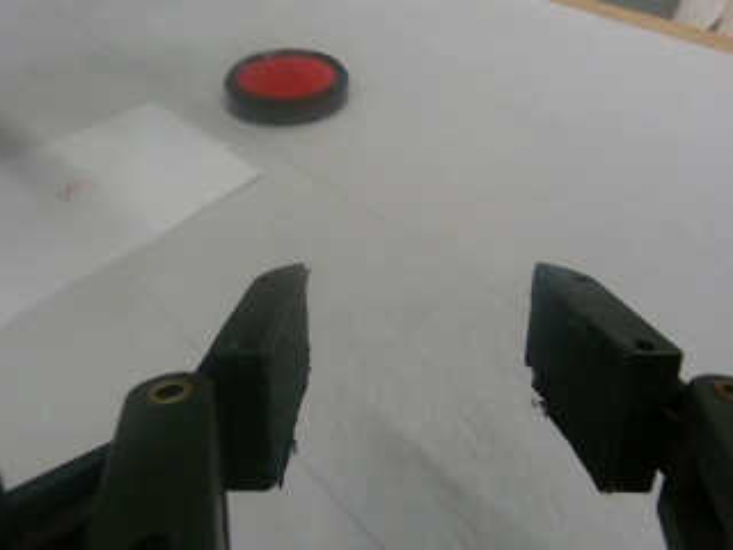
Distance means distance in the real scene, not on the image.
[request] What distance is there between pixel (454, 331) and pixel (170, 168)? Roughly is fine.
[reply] 6 in
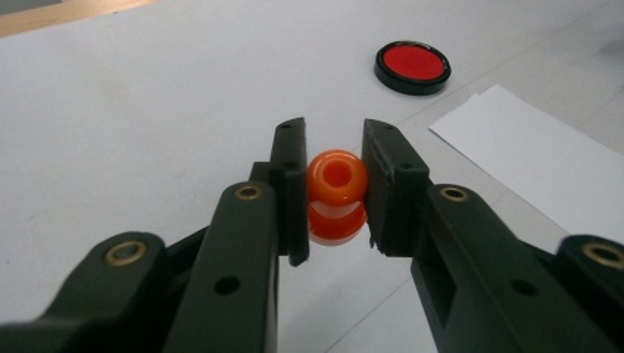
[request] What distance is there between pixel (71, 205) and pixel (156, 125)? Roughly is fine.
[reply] 3 in
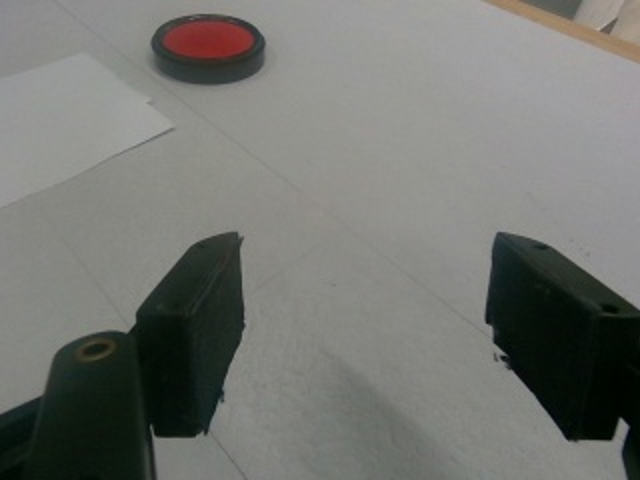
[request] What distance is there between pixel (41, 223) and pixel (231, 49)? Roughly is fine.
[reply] 6 in
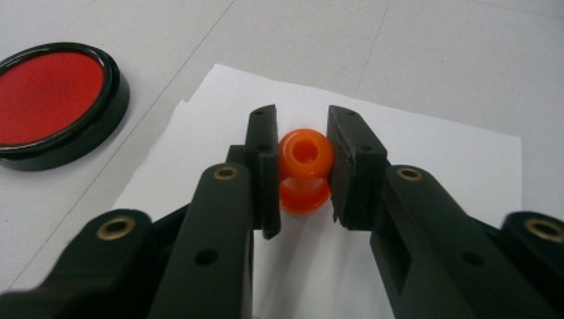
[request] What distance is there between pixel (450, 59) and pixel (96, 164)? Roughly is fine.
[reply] 7 in
